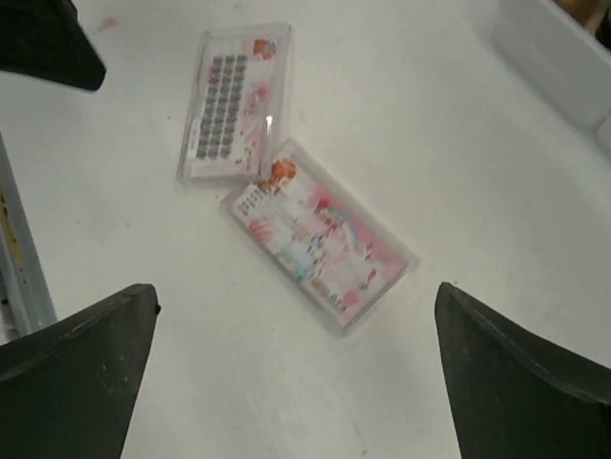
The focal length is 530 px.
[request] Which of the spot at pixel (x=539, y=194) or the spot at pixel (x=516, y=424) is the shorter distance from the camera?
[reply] the spot at pixel (x=516, y=424)
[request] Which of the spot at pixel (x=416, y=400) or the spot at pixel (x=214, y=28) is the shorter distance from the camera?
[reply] the spot at pixel (x=416, y=400)
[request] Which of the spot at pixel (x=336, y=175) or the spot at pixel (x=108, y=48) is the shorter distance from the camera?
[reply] the spot at pixel (x=336, y=175)
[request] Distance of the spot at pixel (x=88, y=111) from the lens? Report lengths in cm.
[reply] 38.8 cm
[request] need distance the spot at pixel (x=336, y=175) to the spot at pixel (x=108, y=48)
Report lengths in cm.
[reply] 20.5 cm
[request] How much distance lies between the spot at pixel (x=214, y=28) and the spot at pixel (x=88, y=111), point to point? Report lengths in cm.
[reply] 11.0 cm
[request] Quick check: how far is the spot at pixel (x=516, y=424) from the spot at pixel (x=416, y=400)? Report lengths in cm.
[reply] 21.8 cm
